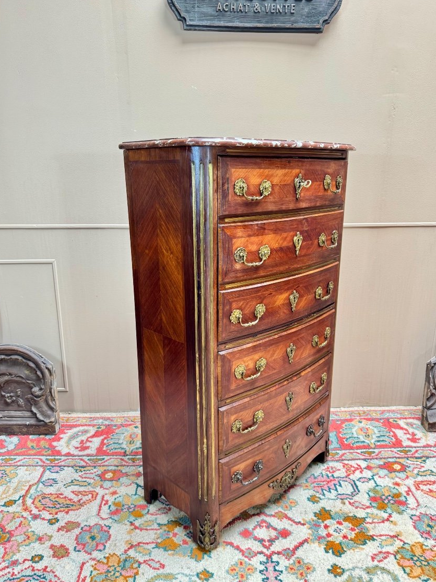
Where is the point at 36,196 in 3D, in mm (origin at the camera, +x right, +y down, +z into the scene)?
(-962, -498, 2217)

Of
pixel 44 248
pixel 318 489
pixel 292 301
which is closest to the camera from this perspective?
pixel 292 301

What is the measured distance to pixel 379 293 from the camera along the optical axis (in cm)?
245

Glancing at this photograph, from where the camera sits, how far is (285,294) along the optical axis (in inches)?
62.3

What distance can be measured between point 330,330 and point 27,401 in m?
1.71

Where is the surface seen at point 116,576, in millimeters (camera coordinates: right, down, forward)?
(-366, 1026, 1498)

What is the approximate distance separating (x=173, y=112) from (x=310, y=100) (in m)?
0.71

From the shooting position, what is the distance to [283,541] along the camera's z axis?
165 cm

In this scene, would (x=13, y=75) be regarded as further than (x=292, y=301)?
Yes

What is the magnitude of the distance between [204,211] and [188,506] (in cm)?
115

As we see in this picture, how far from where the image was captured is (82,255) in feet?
7.59

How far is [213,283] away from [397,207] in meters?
1.45

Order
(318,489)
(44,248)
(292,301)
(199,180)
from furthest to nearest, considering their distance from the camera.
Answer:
(44,248) → (318,489) → (292,301) → (199,180)

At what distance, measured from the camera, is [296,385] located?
1.75 meters

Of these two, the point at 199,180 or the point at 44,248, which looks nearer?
the point at 199,180

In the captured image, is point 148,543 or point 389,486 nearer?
point 148,543

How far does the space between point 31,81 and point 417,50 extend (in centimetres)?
195

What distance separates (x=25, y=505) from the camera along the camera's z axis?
1.84m

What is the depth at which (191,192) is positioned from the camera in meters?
1.30

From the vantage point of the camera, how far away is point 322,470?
6.81ft

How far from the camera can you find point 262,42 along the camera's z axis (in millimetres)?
2059

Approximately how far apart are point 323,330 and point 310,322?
15cm

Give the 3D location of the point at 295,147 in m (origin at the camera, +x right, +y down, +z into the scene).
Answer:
(0.26, -0.49, 1.42)
